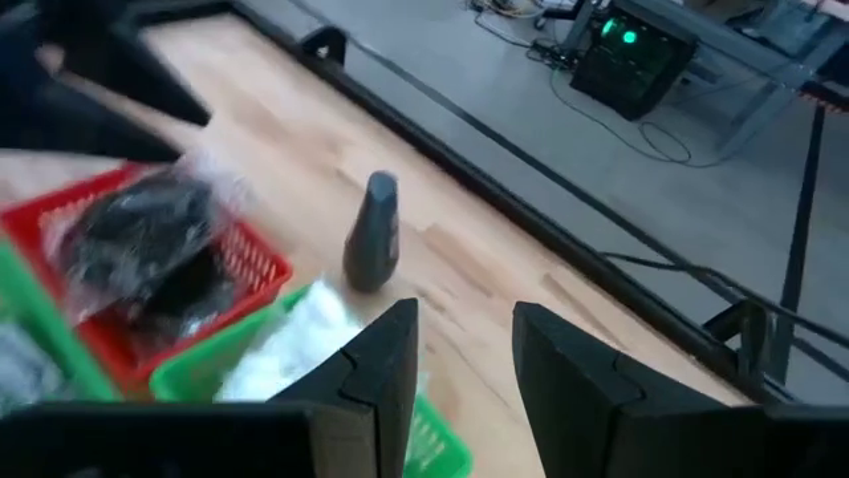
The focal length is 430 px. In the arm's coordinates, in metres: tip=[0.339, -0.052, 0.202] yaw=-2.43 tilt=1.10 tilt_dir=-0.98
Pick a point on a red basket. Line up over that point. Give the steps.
Red basket: at (258, 267)
Going straight down, the gripper lands: below the picture
Offset right in the picture ≈ -0.089 m
Offset up in the picture ≈ 0.126 m
Picture right, in the arm's axes = (cos(yaw), sin(yaw)) = (cos(-2.43), sin(-2.43)) = (-0.757, -0.653)
Picture up, in the arm's axes = (-sin(yaw), cos(yaw)) = (0.653, -0.757)
Move = offset right × picture right + offset up × picture up = -0.089 × (-0.757, -0.653) + 0.126 × (0.653, -0.757) = (0.150, -0.037) m
New position = tip + move = (0.339, -0.052) + (0.150, -0.037) = (0.489, -0.089) m
Distance to move = √(0.150² + (-0.037)²) = 0.154 m
Lined up before the move (within 0.02 m)? 0.154 ≥ 0.02, so no
